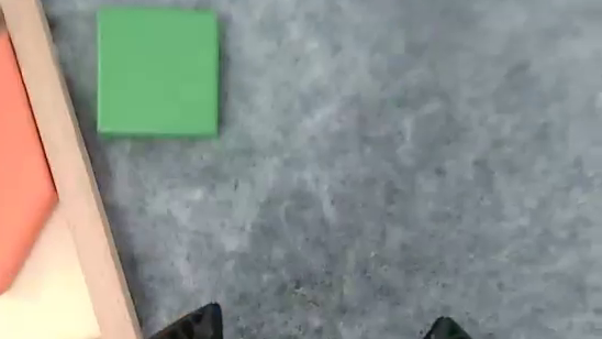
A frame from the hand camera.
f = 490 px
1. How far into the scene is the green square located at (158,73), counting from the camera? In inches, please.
~5.8 in
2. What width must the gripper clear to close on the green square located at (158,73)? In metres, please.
~0.036 m
